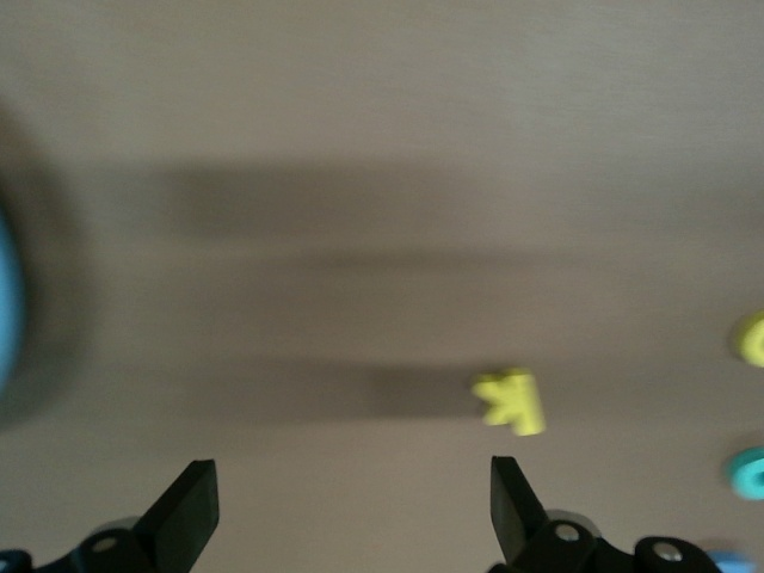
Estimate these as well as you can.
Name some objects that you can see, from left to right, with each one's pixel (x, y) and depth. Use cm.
blue plastic piece: [12, 290], 19.3 cm
yellow plastic piece: [512, 398], 21.3 cm

